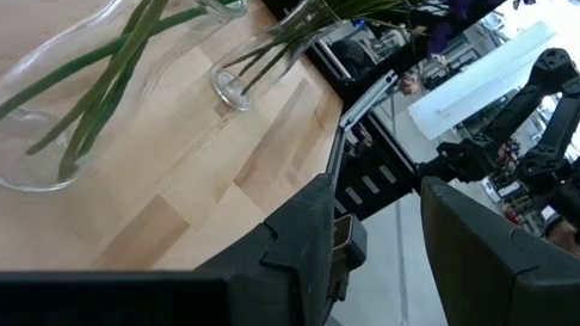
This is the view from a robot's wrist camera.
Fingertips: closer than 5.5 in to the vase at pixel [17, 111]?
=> No
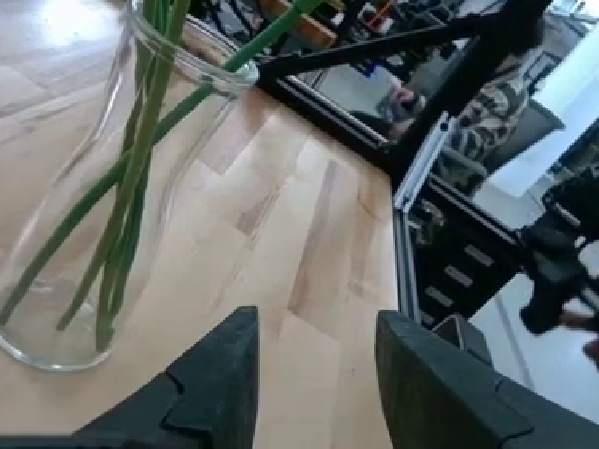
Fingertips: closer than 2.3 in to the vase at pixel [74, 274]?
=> No
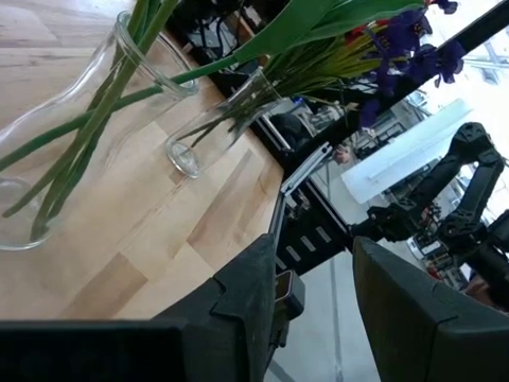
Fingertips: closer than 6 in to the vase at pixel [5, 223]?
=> No
